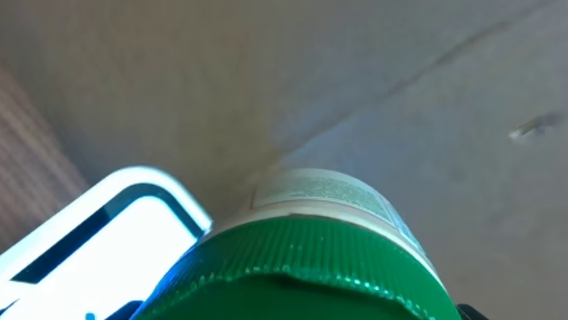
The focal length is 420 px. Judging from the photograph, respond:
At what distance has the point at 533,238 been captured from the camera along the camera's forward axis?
0.606 ft

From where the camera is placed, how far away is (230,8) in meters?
0.211

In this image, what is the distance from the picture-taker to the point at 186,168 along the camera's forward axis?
9.48 inches

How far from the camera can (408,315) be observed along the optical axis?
5.9cm

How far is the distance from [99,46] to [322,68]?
13.1 centimetres

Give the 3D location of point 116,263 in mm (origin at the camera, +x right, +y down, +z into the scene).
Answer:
(-60, 37, 153)

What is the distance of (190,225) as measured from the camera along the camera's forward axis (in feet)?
0.580

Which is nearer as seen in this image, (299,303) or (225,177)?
(299,303)

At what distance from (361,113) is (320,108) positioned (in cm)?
2.0

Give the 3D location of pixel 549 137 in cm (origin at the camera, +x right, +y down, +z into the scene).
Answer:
(11.3, -1.0, 17.3)

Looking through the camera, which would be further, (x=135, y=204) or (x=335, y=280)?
(x=135, y=204)

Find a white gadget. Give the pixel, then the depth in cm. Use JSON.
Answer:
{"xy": [59, 297], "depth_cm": 13.8}

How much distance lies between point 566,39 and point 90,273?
0.657ft

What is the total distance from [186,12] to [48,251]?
135mm

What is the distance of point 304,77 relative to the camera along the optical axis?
20.5 cm

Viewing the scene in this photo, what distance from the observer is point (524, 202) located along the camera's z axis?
18.3 cm

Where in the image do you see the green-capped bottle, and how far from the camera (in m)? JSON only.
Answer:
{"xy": [293, 316], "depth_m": 0.060}

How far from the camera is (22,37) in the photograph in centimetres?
26.0

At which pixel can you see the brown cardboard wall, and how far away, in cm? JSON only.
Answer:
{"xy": [434, 56], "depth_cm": 18.3}
